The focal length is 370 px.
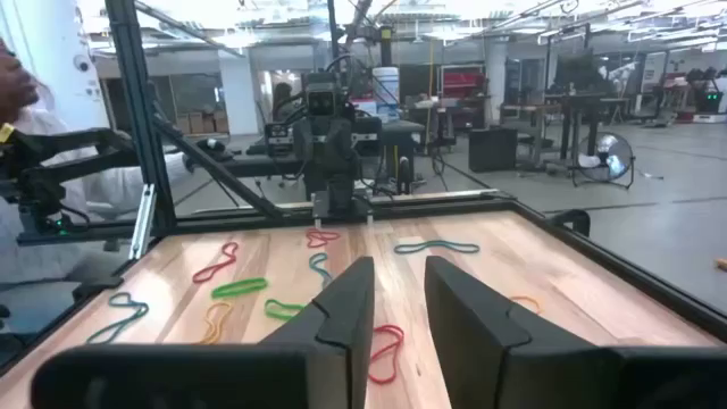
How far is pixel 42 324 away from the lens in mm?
456

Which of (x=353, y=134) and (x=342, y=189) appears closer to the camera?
(x=353, y=134)

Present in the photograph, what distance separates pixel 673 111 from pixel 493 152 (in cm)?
252.6

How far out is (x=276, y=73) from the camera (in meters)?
4.586

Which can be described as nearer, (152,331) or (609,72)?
(152,331)

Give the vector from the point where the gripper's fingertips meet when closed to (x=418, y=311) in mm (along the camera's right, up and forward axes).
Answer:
(55, -108, 336)

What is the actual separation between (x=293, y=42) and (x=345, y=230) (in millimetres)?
4407

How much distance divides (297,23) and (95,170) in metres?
4.373

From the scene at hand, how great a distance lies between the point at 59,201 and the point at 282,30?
4362 mm

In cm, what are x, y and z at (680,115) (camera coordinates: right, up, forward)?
(408.1, 117.9, 470.9)

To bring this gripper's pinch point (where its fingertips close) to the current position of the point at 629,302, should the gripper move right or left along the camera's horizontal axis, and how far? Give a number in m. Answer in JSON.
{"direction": "right", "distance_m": 0.308}

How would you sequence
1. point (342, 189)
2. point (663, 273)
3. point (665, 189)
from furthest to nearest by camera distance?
point (665, 189) → point (663, 273) → point (342, 189)

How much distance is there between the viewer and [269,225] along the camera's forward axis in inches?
29.90

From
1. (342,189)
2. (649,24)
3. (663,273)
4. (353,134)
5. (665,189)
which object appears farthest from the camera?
(649,24)

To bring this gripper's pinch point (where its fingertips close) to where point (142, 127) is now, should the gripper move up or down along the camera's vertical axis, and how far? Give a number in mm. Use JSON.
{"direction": "up", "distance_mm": 165}

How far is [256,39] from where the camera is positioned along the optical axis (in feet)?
14.680

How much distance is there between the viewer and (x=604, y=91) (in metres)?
4.405

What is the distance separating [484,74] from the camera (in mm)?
4560

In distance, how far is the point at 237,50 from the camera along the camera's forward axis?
4.435m

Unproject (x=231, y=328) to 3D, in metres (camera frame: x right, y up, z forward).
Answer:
(-0.156, -0.143, 0.430)

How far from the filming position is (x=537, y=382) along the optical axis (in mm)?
50

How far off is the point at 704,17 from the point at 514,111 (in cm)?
256.8

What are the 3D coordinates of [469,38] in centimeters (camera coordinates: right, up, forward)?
(131.3, 210.6, 458.3)

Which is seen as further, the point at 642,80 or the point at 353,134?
the point at 642,80

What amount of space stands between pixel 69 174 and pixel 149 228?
19.2 cm

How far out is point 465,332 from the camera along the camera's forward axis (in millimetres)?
75

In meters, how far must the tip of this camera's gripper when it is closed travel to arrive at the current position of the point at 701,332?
0.450
